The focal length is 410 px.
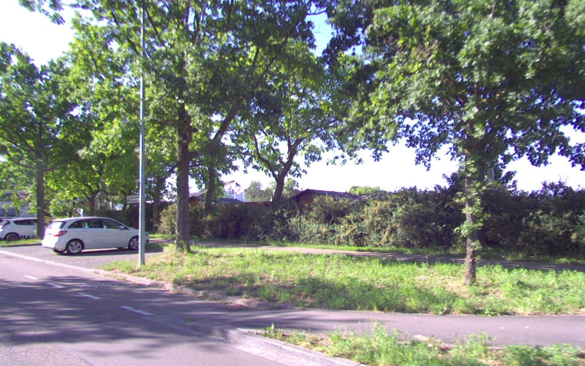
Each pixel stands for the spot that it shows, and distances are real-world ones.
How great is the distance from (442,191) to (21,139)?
22582 millimetres

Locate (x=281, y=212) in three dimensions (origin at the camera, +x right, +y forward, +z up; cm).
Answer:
(-54, 2115, -150)

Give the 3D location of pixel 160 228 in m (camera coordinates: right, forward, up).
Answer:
(-9.56, 30.40, -3.25)

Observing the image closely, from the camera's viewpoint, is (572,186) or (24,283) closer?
(24,283)

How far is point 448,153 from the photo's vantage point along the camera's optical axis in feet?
45.3

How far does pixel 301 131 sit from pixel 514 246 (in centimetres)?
961

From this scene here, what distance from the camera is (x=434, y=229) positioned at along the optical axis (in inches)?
606

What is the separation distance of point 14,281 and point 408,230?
12.8 metres

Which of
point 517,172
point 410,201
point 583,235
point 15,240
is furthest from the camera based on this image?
point 15,240

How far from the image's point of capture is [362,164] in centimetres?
2129

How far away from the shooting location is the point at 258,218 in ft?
72.9

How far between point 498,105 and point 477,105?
1232mm

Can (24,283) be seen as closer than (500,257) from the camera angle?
Yes

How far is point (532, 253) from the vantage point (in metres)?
13.1

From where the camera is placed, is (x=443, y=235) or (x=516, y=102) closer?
(x=516, y=102)

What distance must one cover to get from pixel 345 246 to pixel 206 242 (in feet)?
29.2

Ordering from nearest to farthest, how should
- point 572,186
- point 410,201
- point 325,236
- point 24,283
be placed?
point 24,283, point 572,186, point 410,201, point 325,236

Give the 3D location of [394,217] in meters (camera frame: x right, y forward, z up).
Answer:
(4.27, 16.94, -1.42)

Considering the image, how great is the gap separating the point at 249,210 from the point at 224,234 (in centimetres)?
193

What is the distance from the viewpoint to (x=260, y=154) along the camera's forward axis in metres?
23.1

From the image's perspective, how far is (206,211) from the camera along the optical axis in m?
27.0

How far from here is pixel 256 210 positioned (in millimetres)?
22972

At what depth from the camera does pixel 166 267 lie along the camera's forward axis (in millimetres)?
11452
